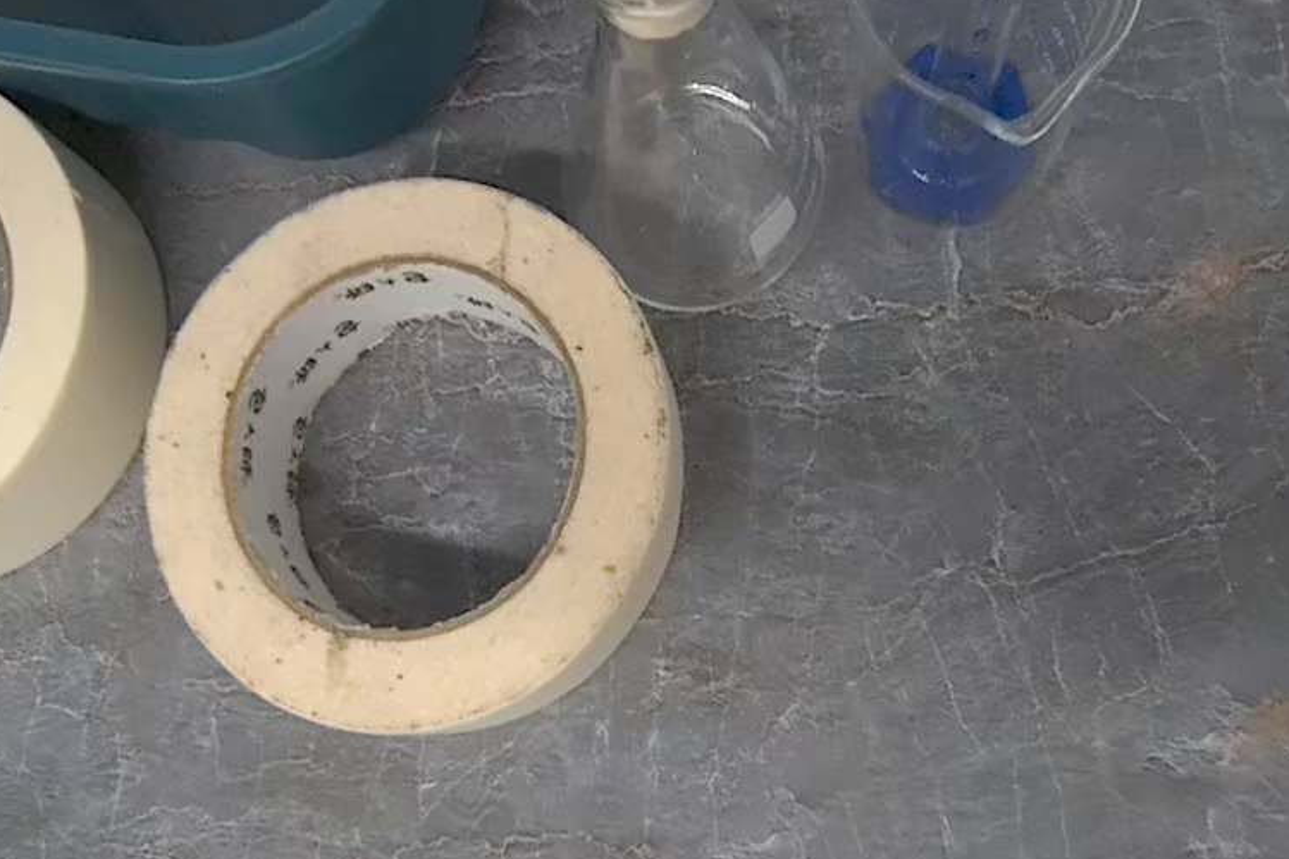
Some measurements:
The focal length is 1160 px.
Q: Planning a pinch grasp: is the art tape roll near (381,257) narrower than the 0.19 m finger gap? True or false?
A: true
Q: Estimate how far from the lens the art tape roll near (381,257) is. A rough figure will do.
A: 0.26 m
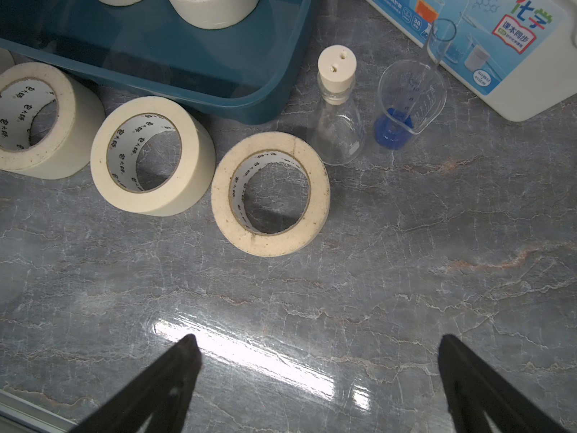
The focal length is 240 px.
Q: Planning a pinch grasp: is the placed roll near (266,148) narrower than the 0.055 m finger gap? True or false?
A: false
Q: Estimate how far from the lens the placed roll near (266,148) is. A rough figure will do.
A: 0.25 m
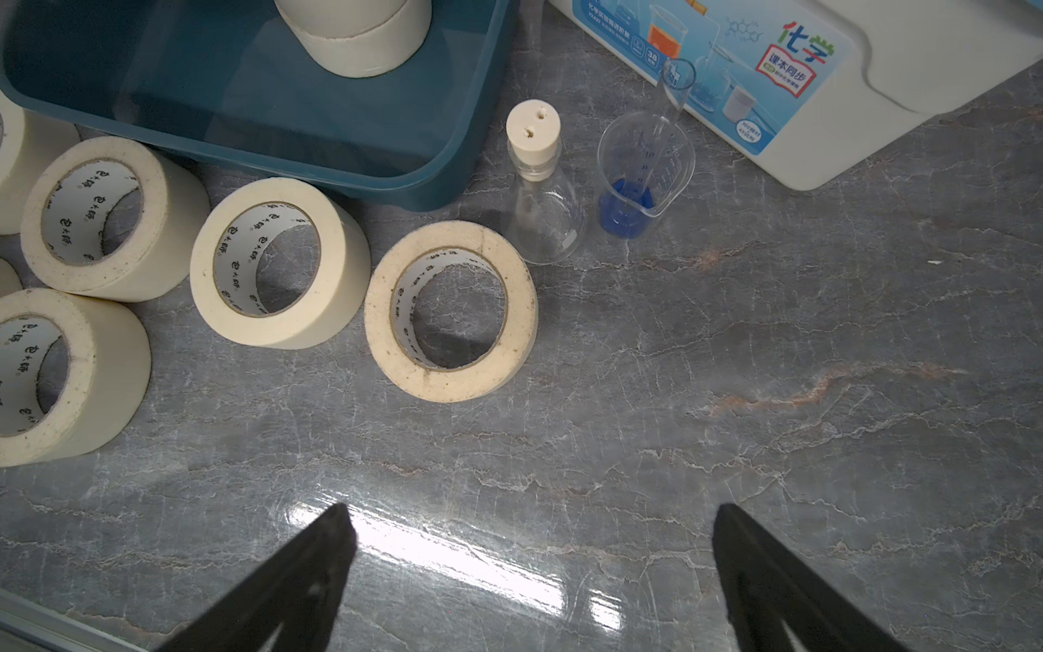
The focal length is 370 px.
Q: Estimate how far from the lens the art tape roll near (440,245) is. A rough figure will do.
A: 0.26 m
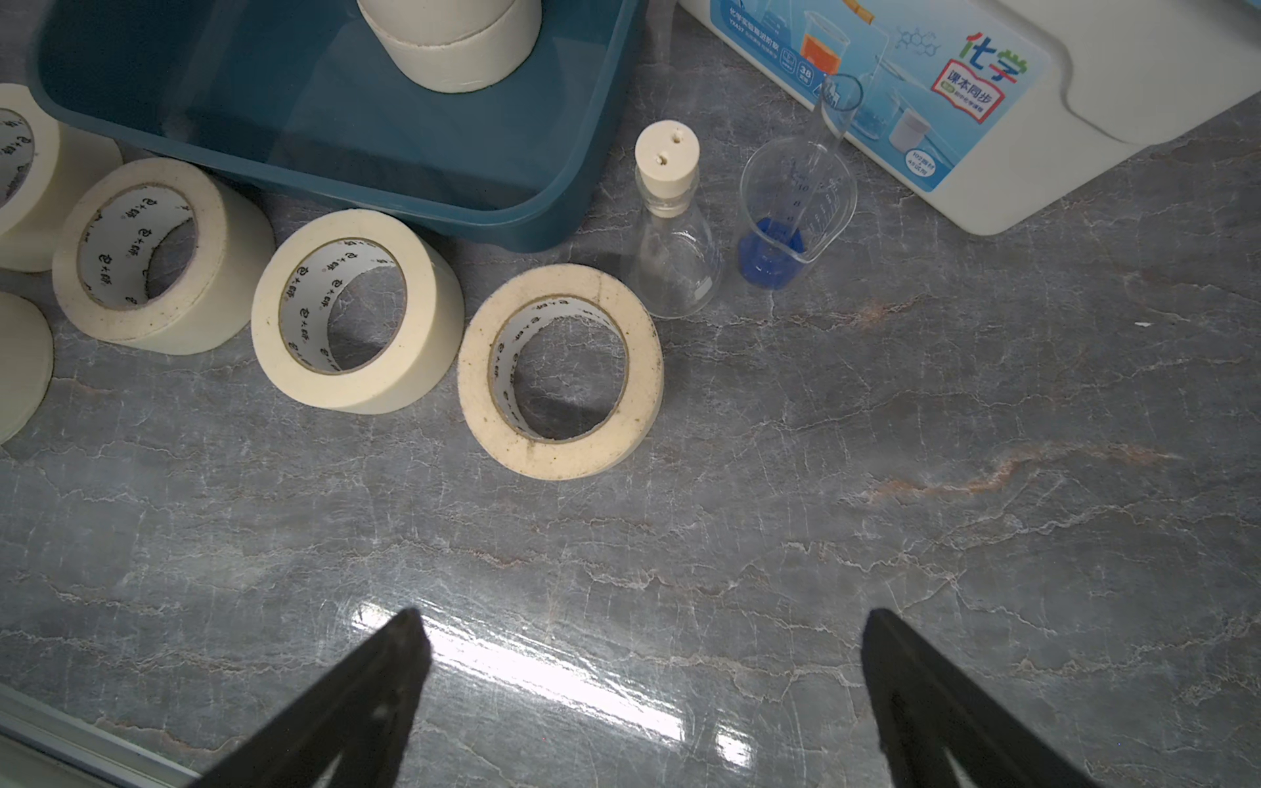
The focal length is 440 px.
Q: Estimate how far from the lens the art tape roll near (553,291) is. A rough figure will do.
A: 0.26 m
